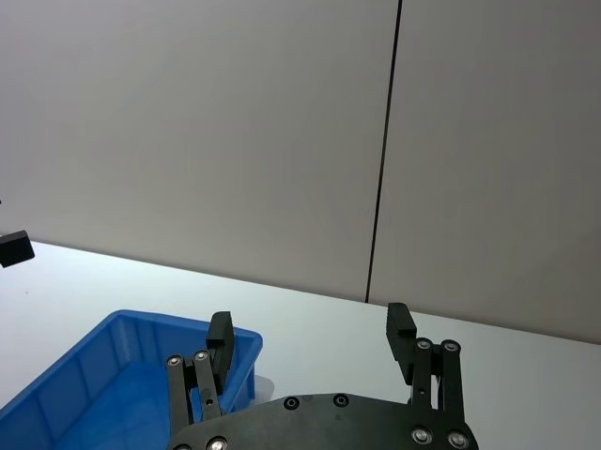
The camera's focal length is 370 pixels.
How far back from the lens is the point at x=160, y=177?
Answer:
about 602 mm
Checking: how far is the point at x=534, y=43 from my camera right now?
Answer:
about 391 mm
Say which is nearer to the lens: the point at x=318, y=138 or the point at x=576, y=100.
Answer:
the point at x=576, y=100
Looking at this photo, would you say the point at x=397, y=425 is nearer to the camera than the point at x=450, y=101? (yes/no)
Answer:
yes
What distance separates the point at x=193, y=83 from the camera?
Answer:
about 528 mm
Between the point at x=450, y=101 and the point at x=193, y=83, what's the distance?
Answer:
about 347 mm
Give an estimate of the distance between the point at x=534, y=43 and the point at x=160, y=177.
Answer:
about 535 mm
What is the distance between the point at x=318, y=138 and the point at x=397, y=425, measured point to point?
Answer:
about 436 mm
